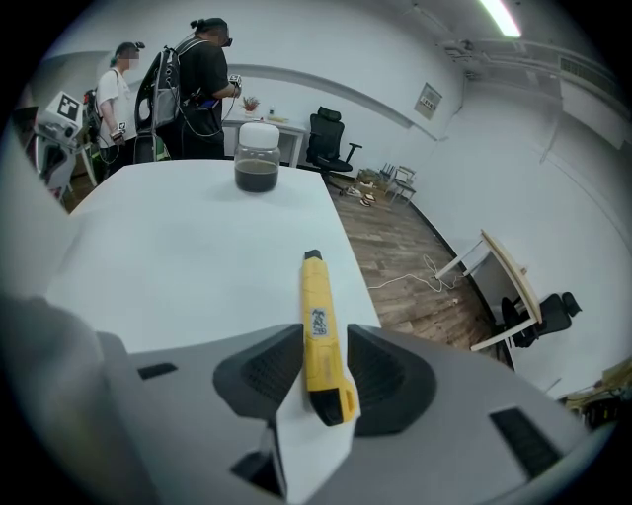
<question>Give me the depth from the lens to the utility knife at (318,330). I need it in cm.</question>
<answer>It's 11.3 cm away.</answer>
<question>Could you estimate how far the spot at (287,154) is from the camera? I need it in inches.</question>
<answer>I'd estimate 84.7 in.</answer>
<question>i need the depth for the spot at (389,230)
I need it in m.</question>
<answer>The depth is 1.855 m.</answer>
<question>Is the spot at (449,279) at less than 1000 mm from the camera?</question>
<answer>no</answer>
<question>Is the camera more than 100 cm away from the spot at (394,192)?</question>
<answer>yes</answer>
